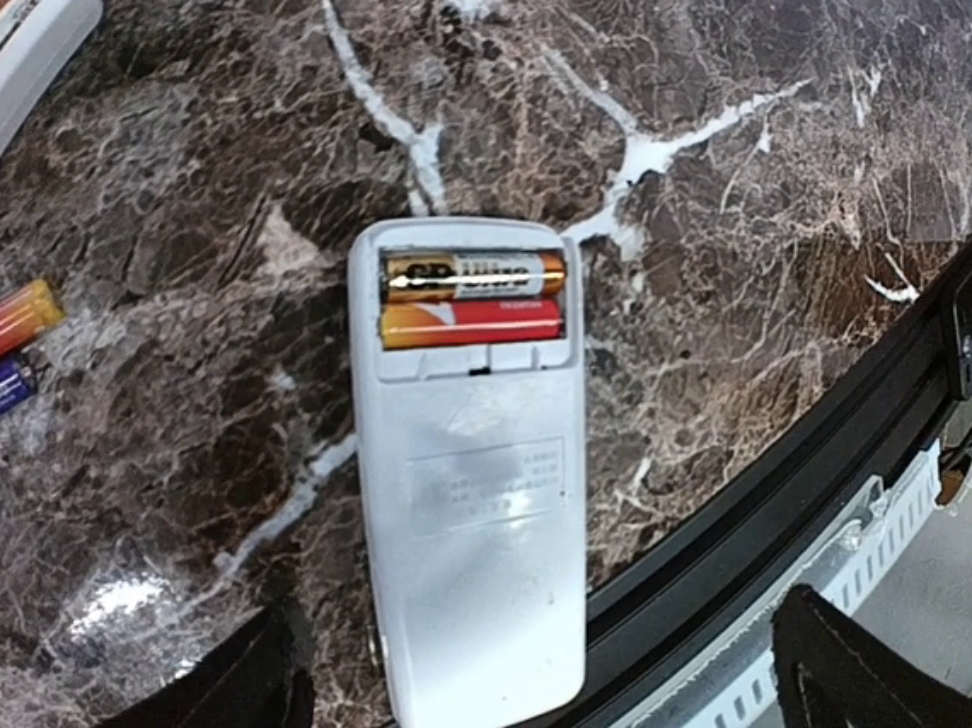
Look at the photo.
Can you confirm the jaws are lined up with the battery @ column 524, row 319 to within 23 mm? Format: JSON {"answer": false}
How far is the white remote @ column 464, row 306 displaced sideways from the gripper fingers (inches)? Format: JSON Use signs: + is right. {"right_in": -0.7}
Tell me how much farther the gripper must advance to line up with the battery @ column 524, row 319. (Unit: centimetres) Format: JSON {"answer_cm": 5.9}
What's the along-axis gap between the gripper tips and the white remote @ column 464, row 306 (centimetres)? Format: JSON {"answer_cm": 5.5}
